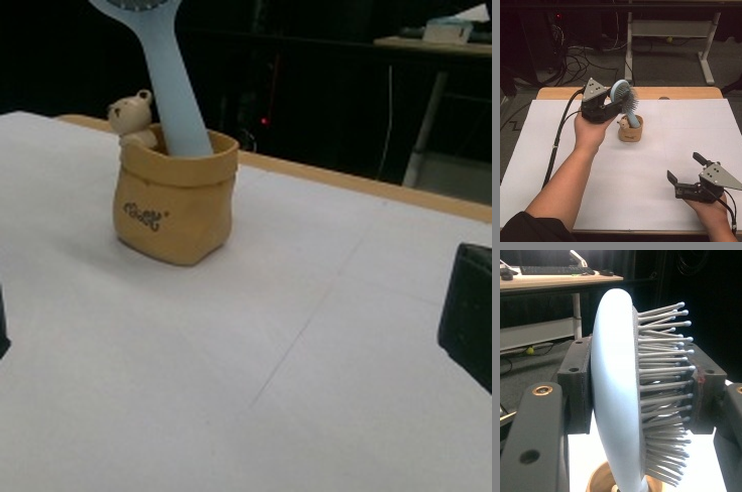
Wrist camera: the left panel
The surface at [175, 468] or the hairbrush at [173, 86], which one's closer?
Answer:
The surface at [175, 468] is closest.
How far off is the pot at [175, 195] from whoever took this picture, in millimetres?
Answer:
The camera is 270 mm from the pot at [175, 195].
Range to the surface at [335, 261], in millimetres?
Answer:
It's 323 mm away.
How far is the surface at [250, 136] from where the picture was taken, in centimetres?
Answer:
Its depth is about 205.0 cm.
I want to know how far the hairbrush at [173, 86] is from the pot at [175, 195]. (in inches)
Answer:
The distance is about 2.5 in.
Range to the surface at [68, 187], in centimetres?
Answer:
I'd say 39.5 cm.
